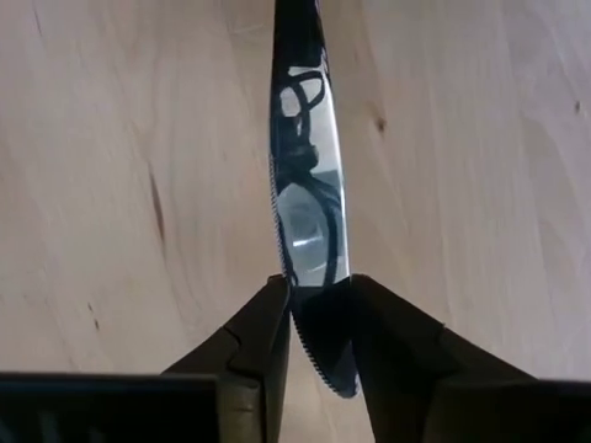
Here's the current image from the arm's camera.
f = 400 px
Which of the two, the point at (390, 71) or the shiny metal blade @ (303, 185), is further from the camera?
the point at (390, 71)

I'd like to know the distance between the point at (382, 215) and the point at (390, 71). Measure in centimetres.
approx. 5.4 centimeters

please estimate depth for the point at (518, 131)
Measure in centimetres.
approx. 15.7 centimeters

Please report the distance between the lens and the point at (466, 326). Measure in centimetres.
approx. 16.3 centimeters

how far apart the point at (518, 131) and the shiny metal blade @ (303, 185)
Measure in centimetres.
approx. 10.8 centimeters

